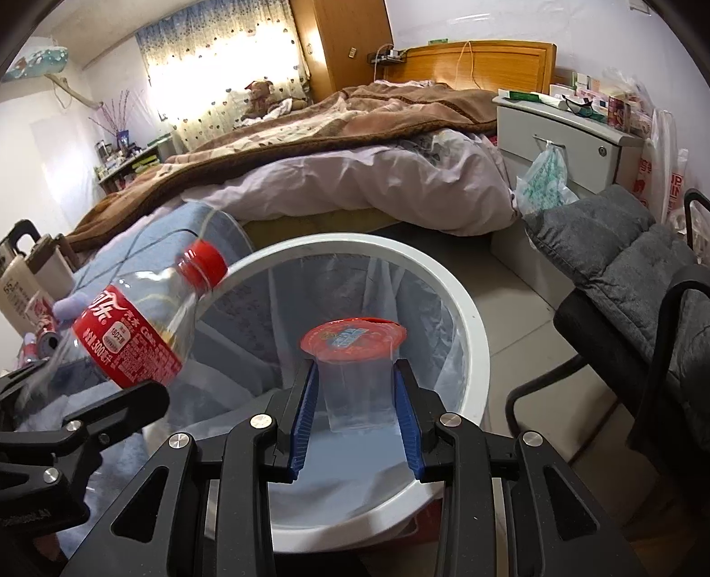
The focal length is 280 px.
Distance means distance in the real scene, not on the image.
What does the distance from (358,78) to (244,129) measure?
0.90 meters

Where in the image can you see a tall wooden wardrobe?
(345,41)

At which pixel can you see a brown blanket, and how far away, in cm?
(336,127), 79.8 cm

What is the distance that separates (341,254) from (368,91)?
1.70 meters

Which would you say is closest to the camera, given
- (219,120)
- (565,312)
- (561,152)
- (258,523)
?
(258,523)

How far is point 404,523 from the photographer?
8.6 cm

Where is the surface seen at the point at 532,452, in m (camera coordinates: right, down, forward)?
(0.050, 0.045, 0.056)

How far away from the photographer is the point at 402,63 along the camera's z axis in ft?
4.59

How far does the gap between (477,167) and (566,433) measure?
0.72 meters

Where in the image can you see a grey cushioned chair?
[626,267]

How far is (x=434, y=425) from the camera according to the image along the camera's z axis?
0.242 feet

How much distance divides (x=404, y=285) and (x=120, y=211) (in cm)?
86.2

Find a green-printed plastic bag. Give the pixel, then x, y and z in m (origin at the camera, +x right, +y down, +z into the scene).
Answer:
(547,181), at (0.459, -0.262, 0.515)

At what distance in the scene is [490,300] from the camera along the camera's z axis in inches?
31.44

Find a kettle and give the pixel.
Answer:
(20, 271)

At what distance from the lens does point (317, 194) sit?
619 mm

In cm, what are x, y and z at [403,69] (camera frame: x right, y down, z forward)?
(32.7, -146.9, 141.9)

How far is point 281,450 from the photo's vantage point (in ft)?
0.22

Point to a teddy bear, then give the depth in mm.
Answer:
(260, 97), 2011 mm

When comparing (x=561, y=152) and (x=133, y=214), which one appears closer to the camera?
(x=561, y=152)

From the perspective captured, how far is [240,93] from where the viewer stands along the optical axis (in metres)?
1.99

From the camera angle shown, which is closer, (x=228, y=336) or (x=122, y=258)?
(x=228, y=336)

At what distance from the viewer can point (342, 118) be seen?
829mm
